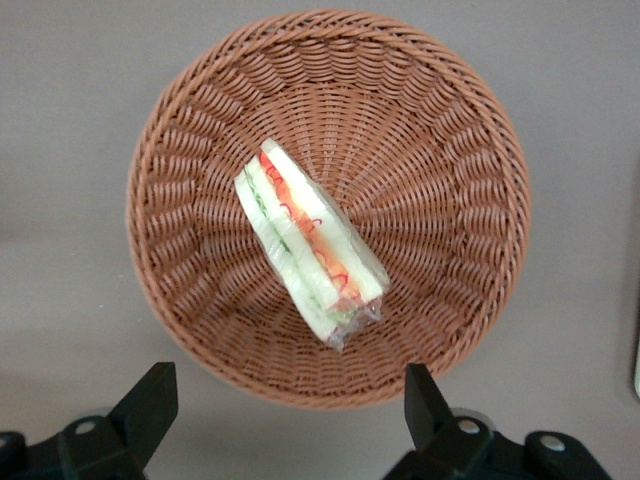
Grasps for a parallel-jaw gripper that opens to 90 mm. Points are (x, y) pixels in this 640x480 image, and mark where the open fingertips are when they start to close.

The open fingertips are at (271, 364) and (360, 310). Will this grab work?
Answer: No

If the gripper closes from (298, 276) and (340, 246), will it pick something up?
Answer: No

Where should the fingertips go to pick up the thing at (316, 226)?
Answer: [[274, 291], [366, 229]]

